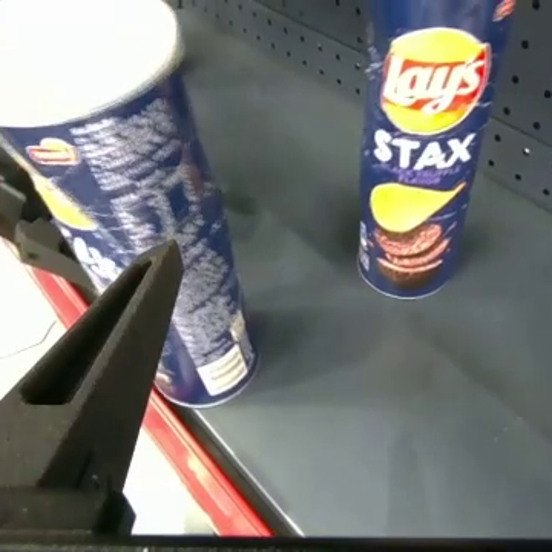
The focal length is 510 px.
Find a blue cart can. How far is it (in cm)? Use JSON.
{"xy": [436, 39], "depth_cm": 18.1}
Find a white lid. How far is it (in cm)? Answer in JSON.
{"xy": [40, 60], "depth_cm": 13.3}
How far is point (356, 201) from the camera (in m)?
0.39
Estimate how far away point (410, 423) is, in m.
0.28
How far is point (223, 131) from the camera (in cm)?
44.7
